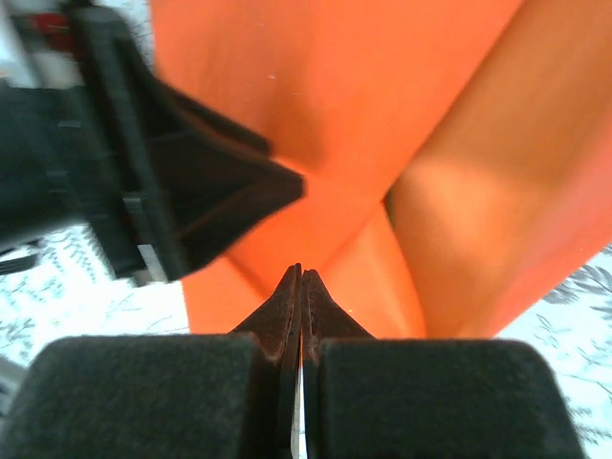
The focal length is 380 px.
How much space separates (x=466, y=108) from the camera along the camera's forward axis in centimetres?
19.6

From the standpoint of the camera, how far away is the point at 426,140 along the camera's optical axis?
8.18 inches

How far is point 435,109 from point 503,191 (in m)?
0.06

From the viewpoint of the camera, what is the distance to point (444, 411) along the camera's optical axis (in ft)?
0.10

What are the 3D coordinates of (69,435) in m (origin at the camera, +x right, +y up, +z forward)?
(-0.019, -0.016, 0.029)

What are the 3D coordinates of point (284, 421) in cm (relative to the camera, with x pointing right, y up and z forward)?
(-0.4, -3.2, 6.1)

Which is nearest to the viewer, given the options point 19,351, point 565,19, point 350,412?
point 350,412

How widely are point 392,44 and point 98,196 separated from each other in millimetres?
157

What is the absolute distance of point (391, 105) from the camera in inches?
7.98

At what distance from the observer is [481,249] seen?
199 mm

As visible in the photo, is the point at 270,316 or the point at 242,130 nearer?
the point at 270,316

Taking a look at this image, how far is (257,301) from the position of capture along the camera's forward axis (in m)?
0.26

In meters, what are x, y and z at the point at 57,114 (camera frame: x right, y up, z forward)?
(-0.072, 0.033, 0.107)

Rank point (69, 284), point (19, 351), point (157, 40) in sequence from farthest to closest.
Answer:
point (19, 351)
point (69, 284)
point (157, 40)

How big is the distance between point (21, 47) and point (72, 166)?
0.03 metres

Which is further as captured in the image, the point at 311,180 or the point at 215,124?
the point at 311,180

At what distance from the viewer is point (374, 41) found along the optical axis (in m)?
0.19

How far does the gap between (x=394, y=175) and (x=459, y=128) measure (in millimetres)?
42

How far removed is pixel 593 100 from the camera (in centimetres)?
17.0

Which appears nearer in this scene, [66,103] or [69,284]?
[66,103]

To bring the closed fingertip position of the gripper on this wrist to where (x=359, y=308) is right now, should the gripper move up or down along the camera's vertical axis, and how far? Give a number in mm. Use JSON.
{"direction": "down", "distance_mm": 32}

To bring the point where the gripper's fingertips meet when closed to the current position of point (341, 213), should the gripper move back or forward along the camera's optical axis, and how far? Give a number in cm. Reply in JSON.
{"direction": "forward", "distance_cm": 8.0}

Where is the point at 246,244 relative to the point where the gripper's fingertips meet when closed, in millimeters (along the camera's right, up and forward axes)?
(-39, 8, 101)

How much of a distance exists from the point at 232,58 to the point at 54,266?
0.25 meters

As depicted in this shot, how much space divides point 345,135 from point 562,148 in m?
0.11

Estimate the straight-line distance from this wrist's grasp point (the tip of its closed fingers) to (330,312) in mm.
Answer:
53

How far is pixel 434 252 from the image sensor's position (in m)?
0.21
